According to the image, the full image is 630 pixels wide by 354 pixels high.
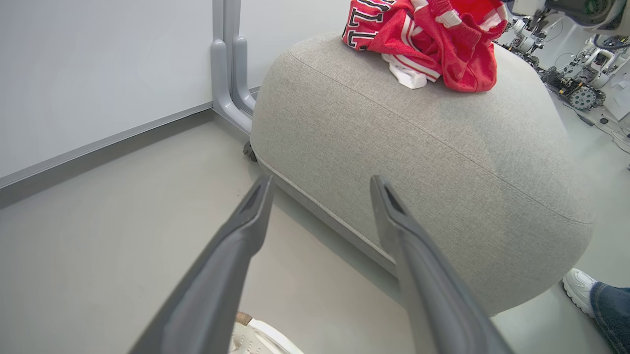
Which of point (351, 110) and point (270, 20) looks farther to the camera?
point (270, 20)

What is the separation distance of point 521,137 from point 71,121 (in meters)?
0.722

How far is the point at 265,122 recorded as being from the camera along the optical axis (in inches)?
17.05

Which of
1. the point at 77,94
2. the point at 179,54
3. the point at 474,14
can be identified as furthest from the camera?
the point at 179,54

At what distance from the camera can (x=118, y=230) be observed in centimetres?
42.3

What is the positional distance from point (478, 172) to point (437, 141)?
0.063 metres

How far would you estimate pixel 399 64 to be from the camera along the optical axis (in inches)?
13.97

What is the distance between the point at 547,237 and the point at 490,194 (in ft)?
0.273

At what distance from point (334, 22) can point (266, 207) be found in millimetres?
982

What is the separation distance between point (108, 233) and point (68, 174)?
17.6 cm

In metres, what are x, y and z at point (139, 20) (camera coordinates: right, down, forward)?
(-0.308, -0.260, 0.402)

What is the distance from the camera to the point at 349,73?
1.178 ft

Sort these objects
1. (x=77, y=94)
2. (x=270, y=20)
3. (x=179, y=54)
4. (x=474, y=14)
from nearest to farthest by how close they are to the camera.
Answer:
(x=474, y=14) → (x=77, y=94) → (x=179, y=54) → (x=270, y=20)

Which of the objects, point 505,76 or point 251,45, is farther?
point 251,45

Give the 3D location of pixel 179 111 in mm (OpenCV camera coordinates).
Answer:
(-331, -139, 578)

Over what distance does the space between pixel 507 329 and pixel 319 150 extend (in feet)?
1.845

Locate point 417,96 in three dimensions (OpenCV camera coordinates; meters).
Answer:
(0.146, -0.104, 0.341)

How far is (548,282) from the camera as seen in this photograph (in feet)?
0.995

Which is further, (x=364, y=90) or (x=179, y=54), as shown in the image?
(x=179, y=54)

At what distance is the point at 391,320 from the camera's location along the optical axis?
0.447m

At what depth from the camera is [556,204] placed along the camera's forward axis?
28.2 cm

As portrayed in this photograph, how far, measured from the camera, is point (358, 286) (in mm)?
477

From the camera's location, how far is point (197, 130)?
25.50 inches
